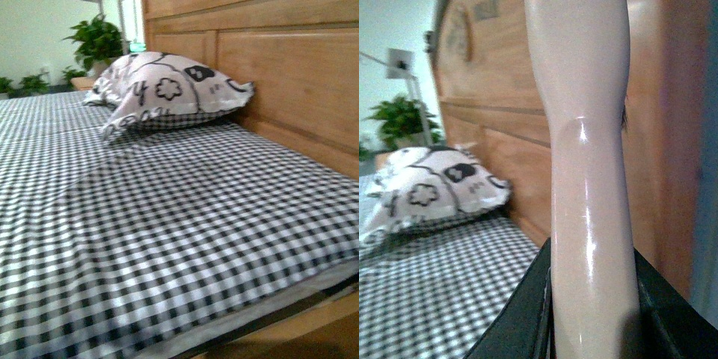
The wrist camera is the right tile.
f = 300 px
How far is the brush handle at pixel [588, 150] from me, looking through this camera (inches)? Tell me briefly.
The brush handle at pixel [588, 150] lies at roughly 3.6 in from the camera.
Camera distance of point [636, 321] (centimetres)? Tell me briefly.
Point [636, 321] sits 7.4 cm from the camera.
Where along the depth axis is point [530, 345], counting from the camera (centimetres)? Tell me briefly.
Seen from the camera, point [530, 345] lies at a depth of 6.0 cm.
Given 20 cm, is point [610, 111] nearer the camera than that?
Yep
